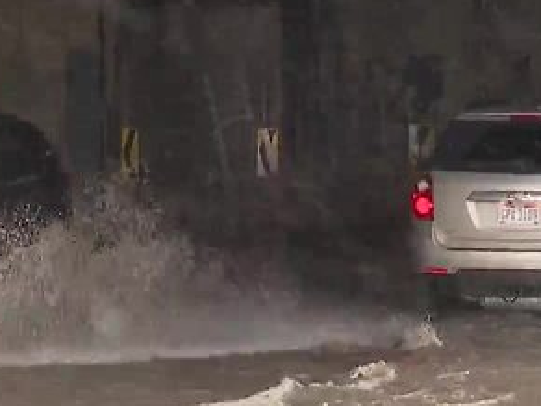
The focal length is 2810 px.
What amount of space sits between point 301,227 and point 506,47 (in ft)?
44.8

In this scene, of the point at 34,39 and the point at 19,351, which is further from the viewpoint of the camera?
the point at 34,39

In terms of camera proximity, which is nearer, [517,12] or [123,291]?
[123,291]

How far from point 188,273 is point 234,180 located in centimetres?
1471

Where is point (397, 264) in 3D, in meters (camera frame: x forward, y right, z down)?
(27.14, 1.23, 0.59)

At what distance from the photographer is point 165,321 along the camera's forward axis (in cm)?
1978

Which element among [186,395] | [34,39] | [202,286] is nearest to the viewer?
[186,395]

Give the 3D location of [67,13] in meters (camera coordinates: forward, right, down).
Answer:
(36.80, -2.65, -2.47)

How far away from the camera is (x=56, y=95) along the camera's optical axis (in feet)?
120

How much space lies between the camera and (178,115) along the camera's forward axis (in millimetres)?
41721

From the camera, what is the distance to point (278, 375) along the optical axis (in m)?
16.4

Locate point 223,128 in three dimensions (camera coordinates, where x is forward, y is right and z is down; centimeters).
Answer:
(4238, -71, -112)

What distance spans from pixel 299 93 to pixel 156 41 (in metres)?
3.77

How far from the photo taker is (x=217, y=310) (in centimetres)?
2074

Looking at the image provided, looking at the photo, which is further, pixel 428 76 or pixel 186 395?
pixel 428 76

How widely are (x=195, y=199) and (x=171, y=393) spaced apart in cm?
2127

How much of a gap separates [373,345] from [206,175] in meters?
23.6

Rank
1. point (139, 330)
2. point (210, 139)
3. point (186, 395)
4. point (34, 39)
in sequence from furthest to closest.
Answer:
1. point (210, 139)
2. point (34, 39)
3. point (139, 330)
4. point (186, 395)

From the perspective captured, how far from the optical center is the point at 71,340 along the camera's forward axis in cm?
1858

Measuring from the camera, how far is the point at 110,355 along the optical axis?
58.3ft

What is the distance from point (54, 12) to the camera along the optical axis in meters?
36.3

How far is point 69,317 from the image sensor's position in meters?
19.4

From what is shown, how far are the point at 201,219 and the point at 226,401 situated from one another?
19.3m
